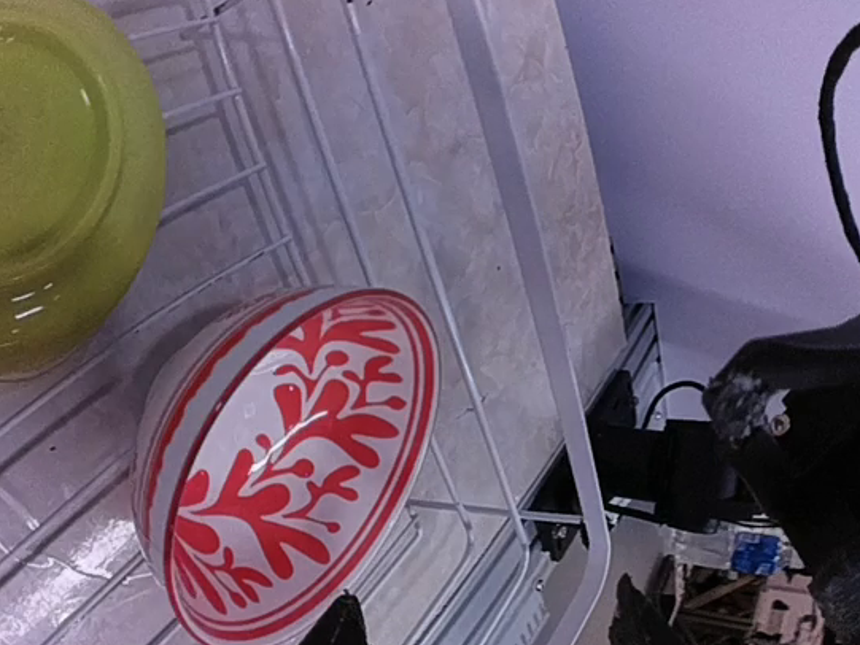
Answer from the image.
If a grasp were aimed at the exact centre of this view, on which side of the rack seen at column 51, row 409 would the gripper close, right or left?
Right

Moving the lime-green bowl seen at column 69, row 132 which way, left or right, would make it less off-centre in the picture?
Right

If this photo were flipped top to bottom, which half would the part of the rack seen at column 51, row 409 appear in, right or left?
Left

